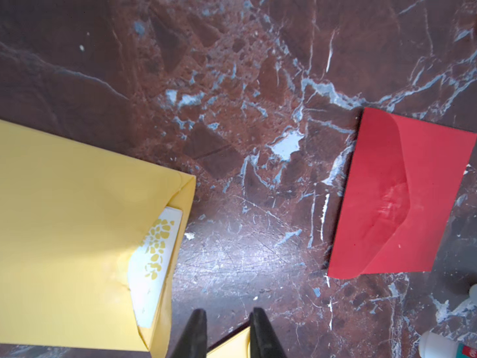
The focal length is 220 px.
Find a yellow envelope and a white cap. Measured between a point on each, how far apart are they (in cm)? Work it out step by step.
Yellow envelope: at (47, 207), depth ≈ 10.8 cm
White cap: at (437, 348), depth ≈ 16.5 cm
Gap in the image plane ≈ 26.7 cm
Depth gap = 16.5 − 10.8 = 5.7 cm
Total distance = √(gap in the image plane² + depth gap²) = √(26.7² + 5.7²) = 27.3 cm
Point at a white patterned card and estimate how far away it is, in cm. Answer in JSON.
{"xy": [161, 241], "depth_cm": 11.5}
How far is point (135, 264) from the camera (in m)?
0.118
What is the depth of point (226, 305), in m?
0.150
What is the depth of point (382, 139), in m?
0.134
